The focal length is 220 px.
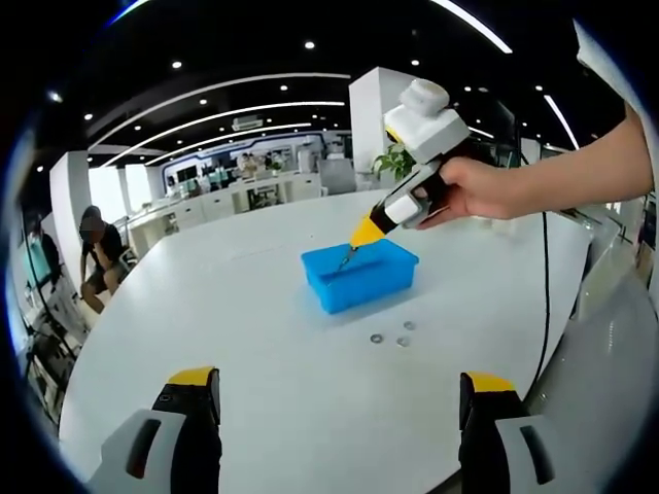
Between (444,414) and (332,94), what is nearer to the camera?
(444,414)

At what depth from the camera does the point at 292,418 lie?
0.177 metres

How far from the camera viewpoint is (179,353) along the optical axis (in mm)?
244

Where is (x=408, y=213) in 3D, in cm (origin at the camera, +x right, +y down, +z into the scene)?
(6.5, -5.2, 20.1)

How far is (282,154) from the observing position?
14.972 ft

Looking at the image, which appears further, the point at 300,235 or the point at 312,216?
the point at 312,216

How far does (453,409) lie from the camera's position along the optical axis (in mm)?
166

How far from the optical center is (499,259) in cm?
42.2

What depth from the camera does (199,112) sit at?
107.75 inches

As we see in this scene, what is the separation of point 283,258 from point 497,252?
53.9 centimetres

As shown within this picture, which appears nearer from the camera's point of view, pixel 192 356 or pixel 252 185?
pixel 192 356

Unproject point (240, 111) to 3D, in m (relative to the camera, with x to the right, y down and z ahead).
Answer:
(-2.113, -3.245, 3.315)

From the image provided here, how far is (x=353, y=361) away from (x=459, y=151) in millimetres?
257

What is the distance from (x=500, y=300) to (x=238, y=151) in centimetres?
557.4

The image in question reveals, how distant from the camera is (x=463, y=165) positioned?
16.2cm

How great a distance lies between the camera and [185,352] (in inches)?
9.76

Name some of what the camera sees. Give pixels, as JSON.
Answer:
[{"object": "tweezers", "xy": [346, 258]}]

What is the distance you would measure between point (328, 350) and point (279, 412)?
10.1 cm
